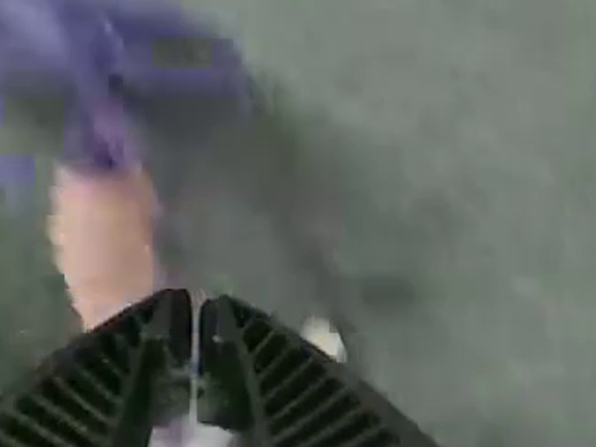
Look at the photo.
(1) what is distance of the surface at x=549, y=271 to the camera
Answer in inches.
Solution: 10.4 inches
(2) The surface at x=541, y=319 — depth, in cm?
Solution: 25.4 centimeters
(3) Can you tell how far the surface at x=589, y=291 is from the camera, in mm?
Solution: 260 millimeters
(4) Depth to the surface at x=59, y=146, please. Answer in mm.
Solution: 289 millimeters
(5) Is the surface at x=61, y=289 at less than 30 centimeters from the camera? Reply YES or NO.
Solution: YES
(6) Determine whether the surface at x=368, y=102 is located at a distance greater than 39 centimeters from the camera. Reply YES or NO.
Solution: NO
